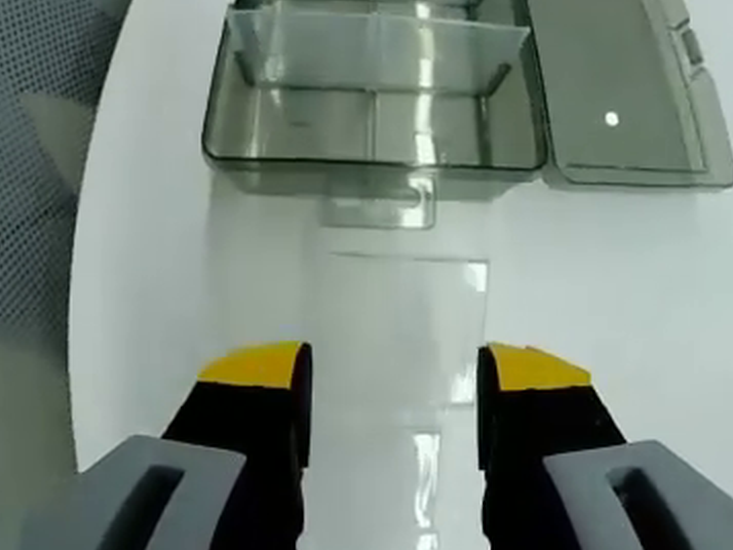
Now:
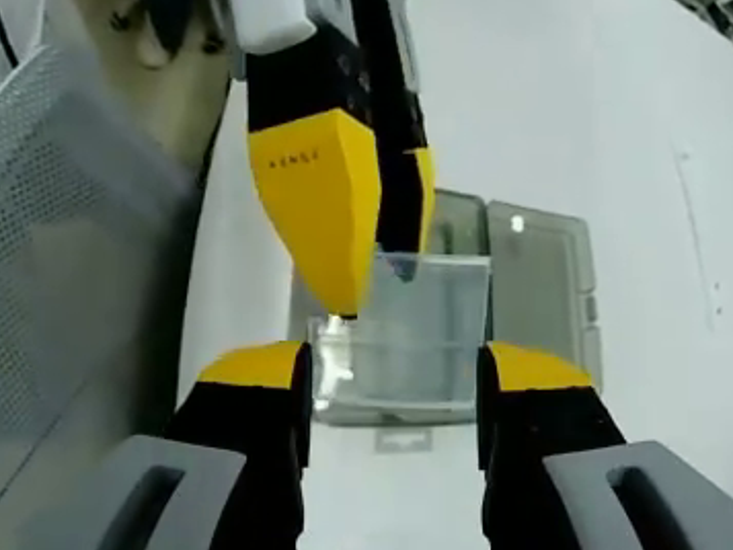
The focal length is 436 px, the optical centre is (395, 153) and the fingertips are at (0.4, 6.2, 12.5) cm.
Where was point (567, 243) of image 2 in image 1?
out of view
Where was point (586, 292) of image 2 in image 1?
[678, 27]
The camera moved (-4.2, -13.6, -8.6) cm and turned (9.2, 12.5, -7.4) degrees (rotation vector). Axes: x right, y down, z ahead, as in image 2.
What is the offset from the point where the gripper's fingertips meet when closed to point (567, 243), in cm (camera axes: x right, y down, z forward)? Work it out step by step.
In image 1: out of view, so can't triangulate
Depth by eye ≈ 34.7 cm
Right of the camera ≈ 14.7 cm
Down from the camera ≈ 7.7 cm
Offset = (right, down, depth) - fingertips = (14.7, 7.7, 34.7) - (0.4, 6.2, 12.5) = (14.3, 1.5, 22.2) cm
Between the fingers? no
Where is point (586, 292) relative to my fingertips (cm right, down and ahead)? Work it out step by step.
In image 1: (678, 27)
Lens distortion: too large to triangulate
Depth by eye ≈ 32.8 cm
Right of the camera ≈ 16.0 cm
Down from the camera ≈ 11.7 cm
Offset = (right, down, depth) - fingertips = (16.0, 11.7, 32.8) - (0.4, 6.2, 12.5) = (15.6, 5.5, 20.3) cm
Between the fingers? no
